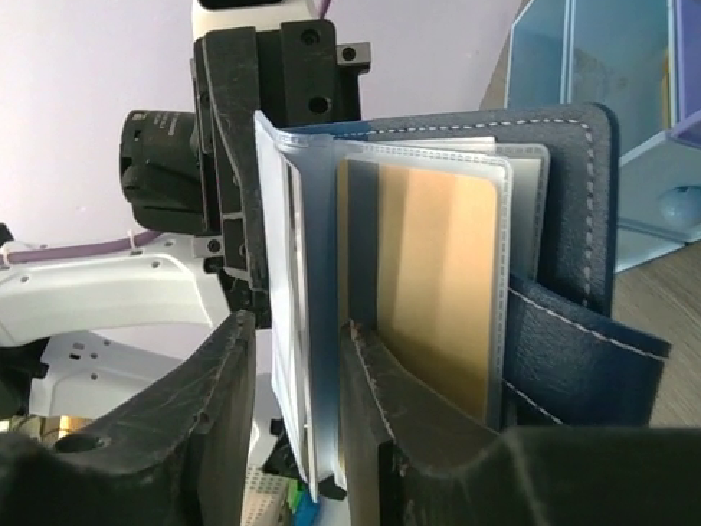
Q: Is the point at (338,362) further back in the scene than the point at (229,336)? (yes/no)
A: yes
Q: How much distance separates the camera from the point at (33,45)?
A: 25.8 inches
Q: The point at (229,336) from the point at (338,362), distance?
A: 1.2 inches
Q: As seen in the photo, which lies farther from the camera: the point at (367,268) or the point at (205,332)?
A: the point at (205,332)
Q: Farther one, the point at (212,162) or the point at (16,23)?
A: the point at (16,23)
